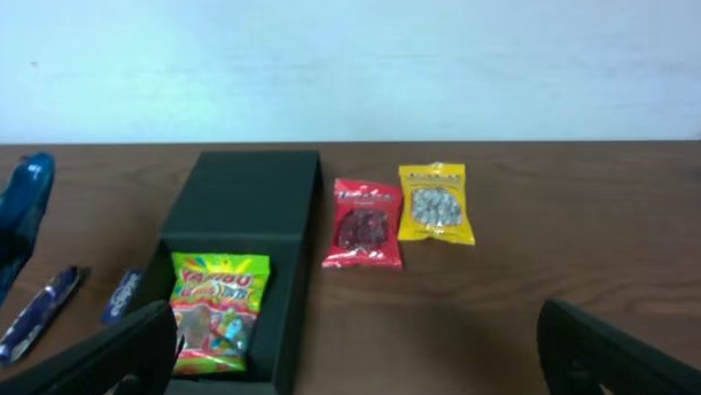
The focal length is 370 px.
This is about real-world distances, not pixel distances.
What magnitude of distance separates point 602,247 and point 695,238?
138 millimetres

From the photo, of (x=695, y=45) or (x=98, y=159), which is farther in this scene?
(x=98, y=159)

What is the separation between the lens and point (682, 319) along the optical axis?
46.0cm

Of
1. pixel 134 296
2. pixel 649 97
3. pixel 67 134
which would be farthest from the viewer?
pixel 67 134

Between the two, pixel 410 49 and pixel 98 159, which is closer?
pixel 410 49

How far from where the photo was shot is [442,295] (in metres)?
0.505

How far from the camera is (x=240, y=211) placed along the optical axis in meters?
0.522

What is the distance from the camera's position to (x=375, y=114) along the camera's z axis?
28.91 inches

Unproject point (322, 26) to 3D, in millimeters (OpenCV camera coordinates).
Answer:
(-47, -290, 628)

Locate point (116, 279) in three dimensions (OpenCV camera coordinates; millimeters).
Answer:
(-350, 123, 555)

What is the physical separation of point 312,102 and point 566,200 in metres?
0.484

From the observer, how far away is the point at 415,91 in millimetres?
693

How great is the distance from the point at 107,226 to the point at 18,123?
43.8 cm

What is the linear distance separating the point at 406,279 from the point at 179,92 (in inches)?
22.49

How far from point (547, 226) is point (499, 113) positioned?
249 millimetres

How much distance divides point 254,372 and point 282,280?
125mm

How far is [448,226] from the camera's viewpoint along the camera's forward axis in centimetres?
55.5

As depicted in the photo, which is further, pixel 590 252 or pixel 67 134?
pixel 67 134

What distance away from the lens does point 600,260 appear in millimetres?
527

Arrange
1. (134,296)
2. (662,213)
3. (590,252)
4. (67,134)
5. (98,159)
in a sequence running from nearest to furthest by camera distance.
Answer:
(134,296)
(590,252)
(662,213)
(98,159)
(67,134)

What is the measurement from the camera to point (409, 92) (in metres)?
0.696

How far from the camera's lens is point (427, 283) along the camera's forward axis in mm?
520

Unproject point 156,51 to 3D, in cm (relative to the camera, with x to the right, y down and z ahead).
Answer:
(-35.8, -27.0, 68.0)
